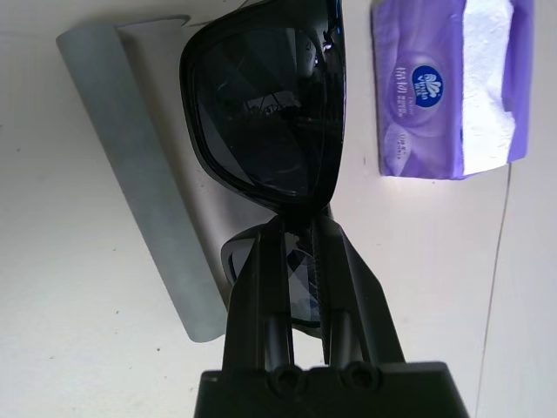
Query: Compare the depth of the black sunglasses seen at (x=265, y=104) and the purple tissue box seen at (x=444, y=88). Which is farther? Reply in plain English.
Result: In terms of distance to the camera, between the black sunglasses seen at (x=265, y=104) and the purple tissue box seen at (x=444, y=88) the larger belongs to the purple tissue box.
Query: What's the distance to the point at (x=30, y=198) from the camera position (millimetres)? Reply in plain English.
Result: Relative to the camera, the point at (x=30, y=198) sits at a depth of 154 millimetres.
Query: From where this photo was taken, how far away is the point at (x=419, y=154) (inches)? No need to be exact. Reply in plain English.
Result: The z-distance from the camera to the point at (x=419, y=154) is 9 inches.
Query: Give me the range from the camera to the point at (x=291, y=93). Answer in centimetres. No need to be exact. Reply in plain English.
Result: The distance between the lens and the point at (x=291, y=93) is 11 centimetres.
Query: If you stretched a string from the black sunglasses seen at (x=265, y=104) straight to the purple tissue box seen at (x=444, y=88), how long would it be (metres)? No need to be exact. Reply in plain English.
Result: From the black sunglasses seen at (x=265, y=104) to the purple tissue box seen at (x=444, y=88) it is 0.14 metres.
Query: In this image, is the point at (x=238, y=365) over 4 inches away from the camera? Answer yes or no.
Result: no
